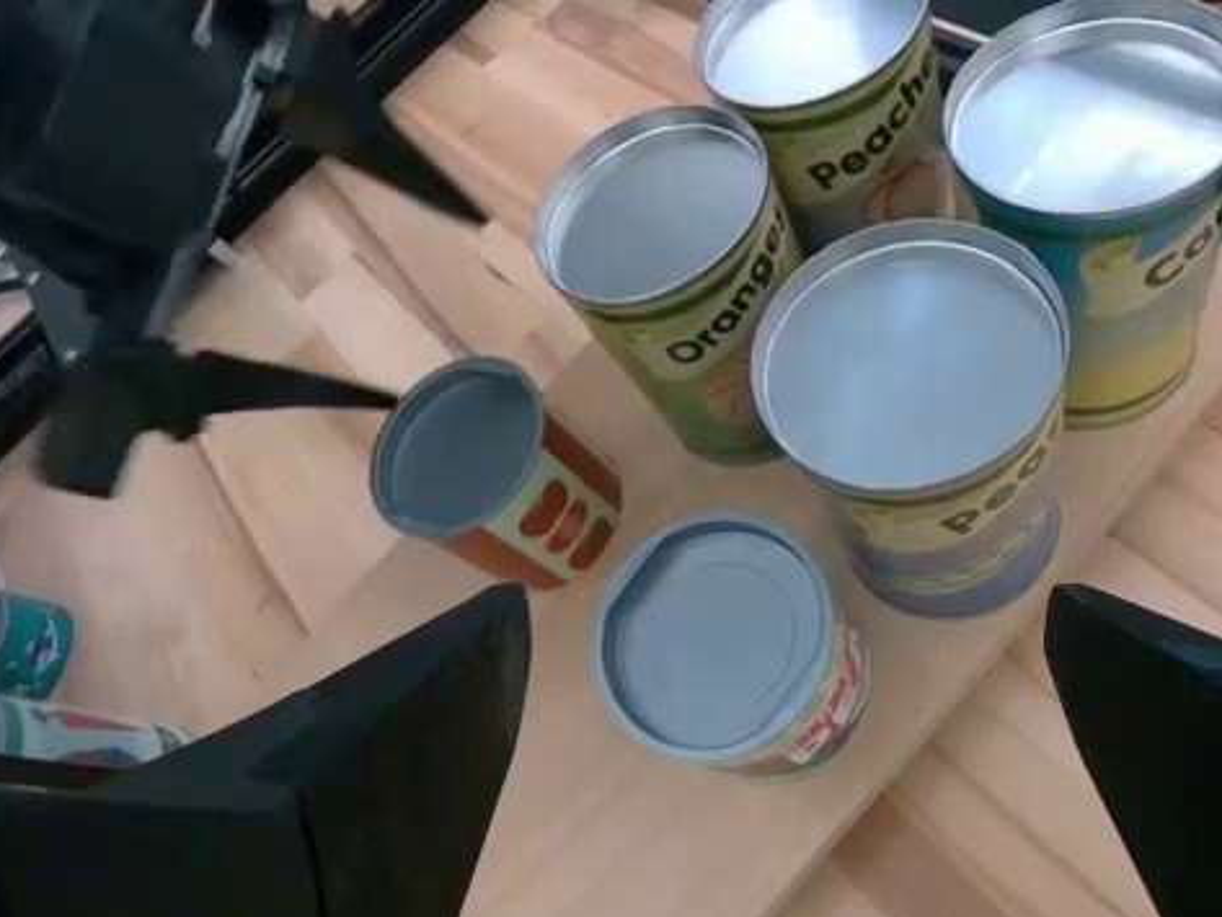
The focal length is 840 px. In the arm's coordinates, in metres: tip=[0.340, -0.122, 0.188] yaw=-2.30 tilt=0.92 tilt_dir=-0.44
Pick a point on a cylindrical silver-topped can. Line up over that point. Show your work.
Cylindrical silver-topped can: pixel (667, 244)
Spot straight below the gripper: (965, 805)
Gap right in the picture ≈ -0.044 m
Gap up in the picture ≈ 0.121 m
Picture right, in the arm's axes = (cos(yaw), sin(yaw)) = (cos(-2.30), sin(-2.30)) = (-0.666, -0.746)
Picture up, in the arm's axes = (-sin(yaw), cos(yaw)) = (0.746, -0.666)
Move = gap right * picture right + gap up * picture up = -0.044 * (-0.666, -0.746) + 0.121 * (0.746, -0.666) = (0.120, -0.048) m
Target = tip + move = (0.340, -0.122) + (0.120, -0.048) = (0.460, -0.170) m
Length of the move = sqrt(0.120^2 + (-0.048)^2) = 0.129 m
Lined up to begin with (within 0.02 m)? 0.129 >= 0.02, so no
